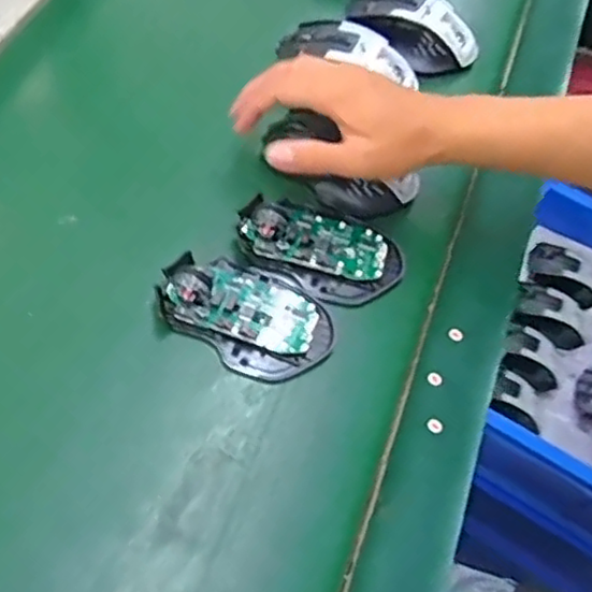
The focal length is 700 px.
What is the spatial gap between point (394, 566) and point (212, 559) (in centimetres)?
10.0

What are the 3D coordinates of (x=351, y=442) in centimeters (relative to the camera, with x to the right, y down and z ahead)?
(3.2, 8.8, 42.9)

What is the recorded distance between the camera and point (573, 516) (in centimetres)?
88.6

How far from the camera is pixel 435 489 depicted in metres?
0.416

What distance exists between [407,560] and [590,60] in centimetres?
92.3

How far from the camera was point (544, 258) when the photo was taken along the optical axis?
1008mm

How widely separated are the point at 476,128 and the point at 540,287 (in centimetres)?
57.0

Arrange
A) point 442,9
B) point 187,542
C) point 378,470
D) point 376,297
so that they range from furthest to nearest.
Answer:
point 442,9
point 376,297
point 378,470
point 187,542

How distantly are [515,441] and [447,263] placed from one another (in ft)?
1.198

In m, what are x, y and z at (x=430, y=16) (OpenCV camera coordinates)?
(0.110, -0.235, 0.609)

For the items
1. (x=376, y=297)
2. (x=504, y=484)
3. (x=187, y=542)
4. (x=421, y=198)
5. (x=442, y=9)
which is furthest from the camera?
(x=504, y=484)

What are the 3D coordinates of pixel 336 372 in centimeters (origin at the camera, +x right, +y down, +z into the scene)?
(2.4, 4.9, 45.0)

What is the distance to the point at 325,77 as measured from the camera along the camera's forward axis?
46.5 centimetres

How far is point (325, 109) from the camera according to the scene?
0.467m

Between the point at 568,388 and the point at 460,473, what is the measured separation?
56.1cm

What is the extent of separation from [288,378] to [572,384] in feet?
1.981

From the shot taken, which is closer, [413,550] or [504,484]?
[413,550]

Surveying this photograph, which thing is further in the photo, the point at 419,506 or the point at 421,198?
the point at 421,198

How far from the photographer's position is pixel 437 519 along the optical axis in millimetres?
408

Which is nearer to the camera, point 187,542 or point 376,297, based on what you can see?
point 187,542

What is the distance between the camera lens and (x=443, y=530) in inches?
15.96

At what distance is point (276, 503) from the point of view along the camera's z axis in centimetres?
40.0

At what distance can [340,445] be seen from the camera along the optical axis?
425 millimetres
